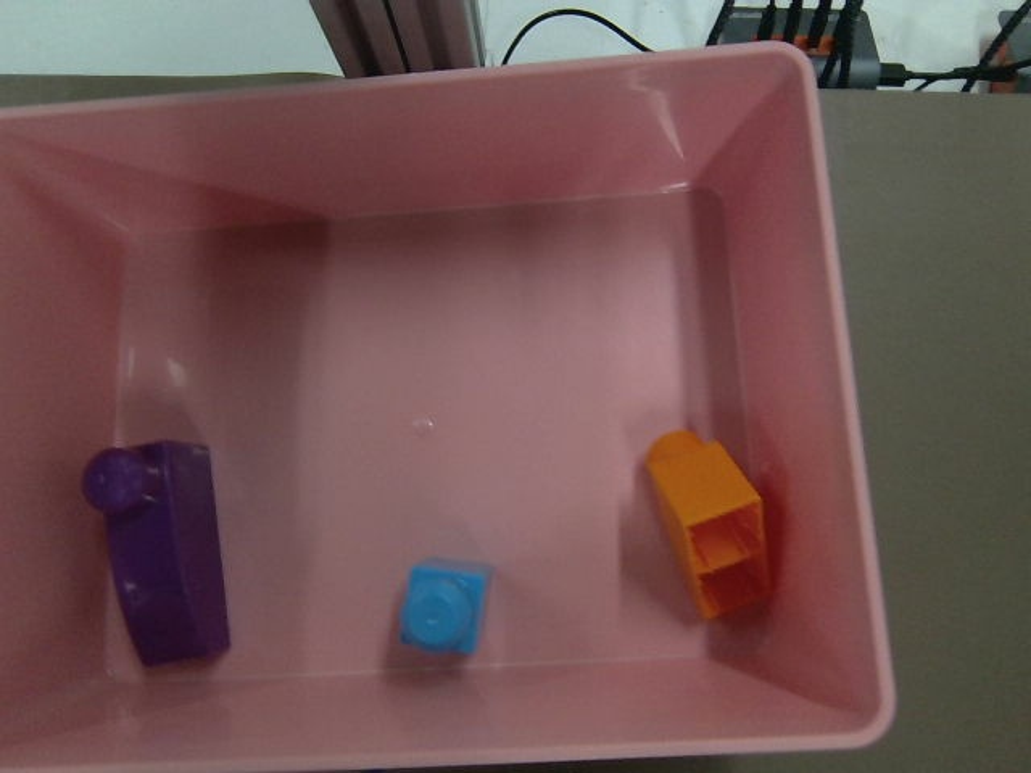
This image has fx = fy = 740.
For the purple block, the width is 1.8 in.
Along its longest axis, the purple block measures 3.6 in.
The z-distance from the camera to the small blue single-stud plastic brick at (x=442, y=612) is 11.1 in.
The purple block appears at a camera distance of 12.2 in.
